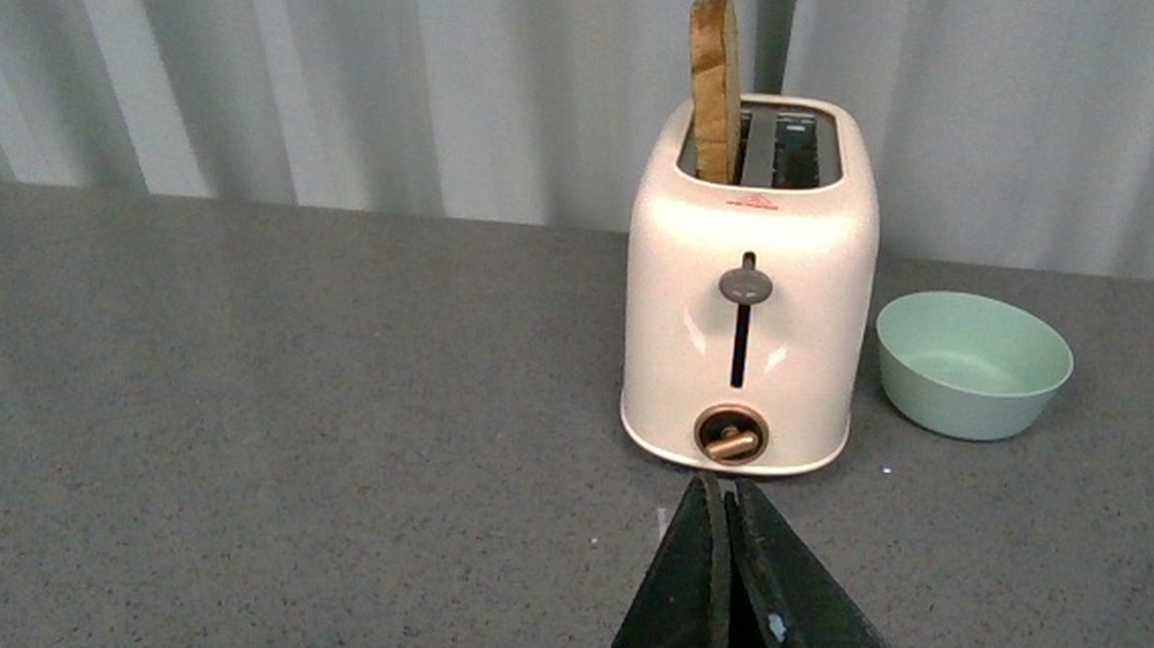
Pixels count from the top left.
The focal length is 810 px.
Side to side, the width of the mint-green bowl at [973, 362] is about 4.4 inches.
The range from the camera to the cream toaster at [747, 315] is 14.7 inches.
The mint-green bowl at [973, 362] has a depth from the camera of 22.0 inches.
